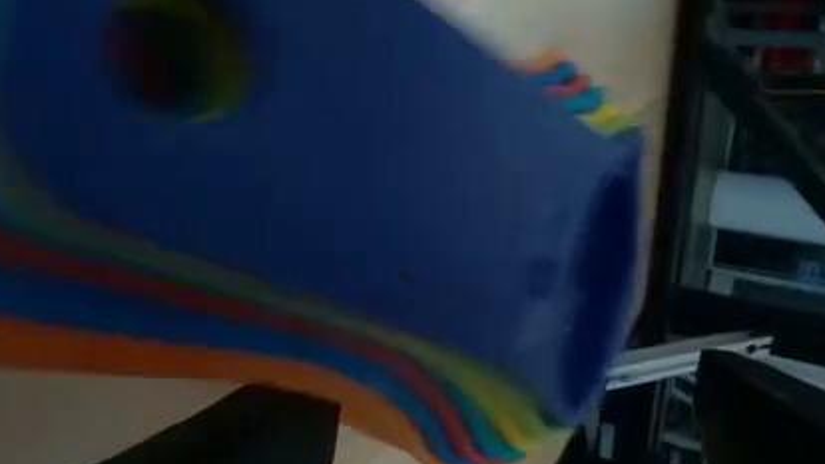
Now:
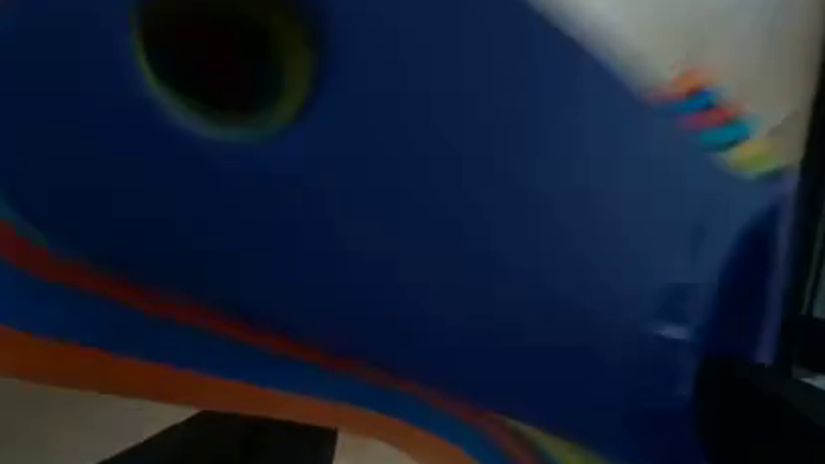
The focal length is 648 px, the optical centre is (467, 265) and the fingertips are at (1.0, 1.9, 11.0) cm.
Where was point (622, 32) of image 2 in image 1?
[498, 24]
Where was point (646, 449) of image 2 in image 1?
[540, 366]
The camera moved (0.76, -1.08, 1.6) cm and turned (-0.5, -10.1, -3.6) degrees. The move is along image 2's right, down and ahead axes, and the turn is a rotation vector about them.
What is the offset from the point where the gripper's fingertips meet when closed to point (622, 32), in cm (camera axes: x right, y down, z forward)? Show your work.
In image 1: (498, 24)
Lens distortion: small
Without the rotation = (498, 24) rotated by (0.5, 10.1, 3.6) degrees = (631, 17)
Parallax in y = 17 − 32 = -15 px
Pixels from centre = 17 − 265 = -248 px
Depth = (focal length × move down − pixels from centre × move ahead) ÷ parallax = (648 × (-1.08) − (-248) × 1.6) ÷ (-15) = (-699.84 − (-396.8)) ÷ (-15) = -303.04 ÷ (-15) = 20.2 cm
Right of the camera = (x − centre x) × depth ÷ focal length = (622 − 467) × 20.2 ÷ 648 = 4.8 cm
Down from the camera = (y − centre y) × depth ÷ focal length = (32 − 265) × 20.2 ÷ 648 = -7.3 cm
Offset = (right, down, depth) − fingertips = (4.8, -7.3, 20.2) − (1.0, 1.9, 11.0) = (3.8, -9.2, 9.2) cm
Between the fingers? no
